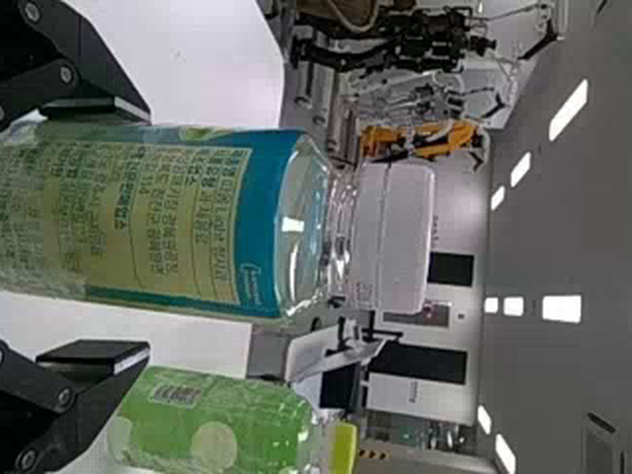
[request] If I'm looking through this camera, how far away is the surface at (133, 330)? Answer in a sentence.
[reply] The photo places the surface at (133, 330) at a depth of 29.4 centimetres.
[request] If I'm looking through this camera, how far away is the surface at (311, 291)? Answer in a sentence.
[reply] The photo places the surface at (311, 291) at a depth of 11.6 centimetres.
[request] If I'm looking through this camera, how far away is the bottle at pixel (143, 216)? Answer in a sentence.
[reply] The photo places the bottle at pixel (143, 216) at a depth of 10.5 centimetres.
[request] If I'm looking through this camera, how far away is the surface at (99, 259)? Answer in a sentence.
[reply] The photo places the surface at (99, 259) at a depth of 11.0 centimetres.
